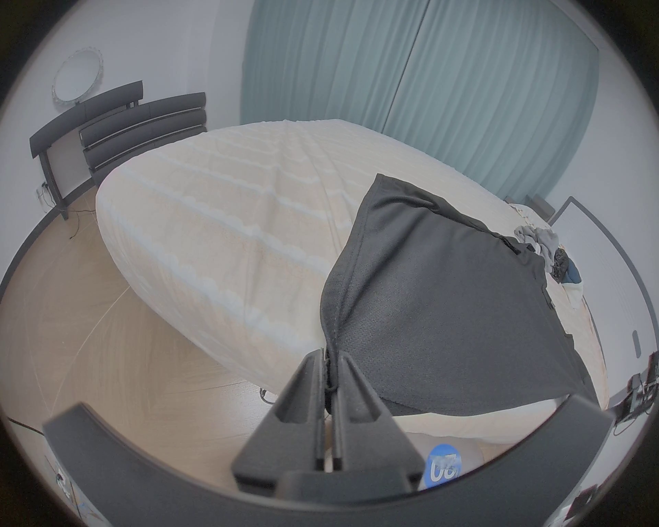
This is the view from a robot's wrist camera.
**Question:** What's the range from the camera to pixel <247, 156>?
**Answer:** Roughly 30.4 cm from the viewpoint.

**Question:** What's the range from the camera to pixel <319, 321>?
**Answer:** Roughly 14.0 cm from the viewpoint.

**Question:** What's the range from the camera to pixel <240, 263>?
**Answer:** Roughly 15.7 cm from the viewpoint.

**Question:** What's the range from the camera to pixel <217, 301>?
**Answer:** Roughly 13.7 cm from the viewpoint.

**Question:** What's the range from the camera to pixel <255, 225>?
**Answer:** Roughly 19.1 cm from the viewpoint.

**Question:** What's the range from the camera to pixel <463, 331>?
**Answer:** Roughly 14.7 cm from the viewpoint.

